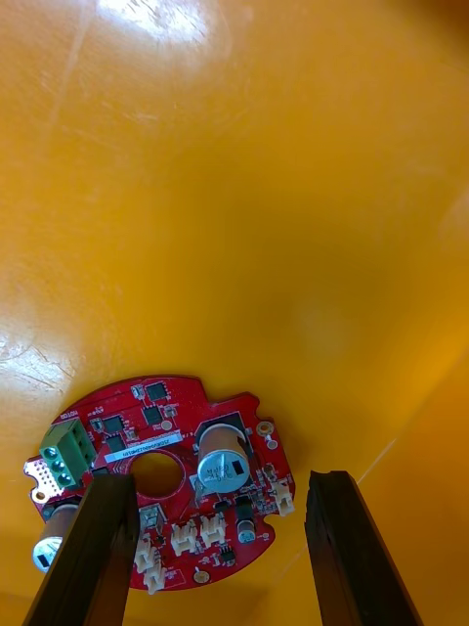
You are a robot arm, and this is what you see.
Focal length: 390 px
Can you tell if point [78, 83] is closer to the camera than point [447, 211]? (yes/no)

Yes.

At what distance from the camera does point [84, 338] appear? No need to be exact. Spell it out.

One hundred twenty-one millimetres.

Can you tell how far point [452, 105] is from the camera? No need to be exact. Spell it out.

One hundred two millimetres.

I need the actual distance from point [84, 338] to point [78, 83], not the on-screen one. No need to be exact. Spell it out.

Seventy-one millimetres.

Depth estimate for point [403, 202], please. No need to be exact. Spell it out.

One hundred eleven millimetres.

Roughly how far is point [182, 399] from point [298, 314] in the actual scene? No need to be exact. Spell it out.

Forty-eight millimetres.

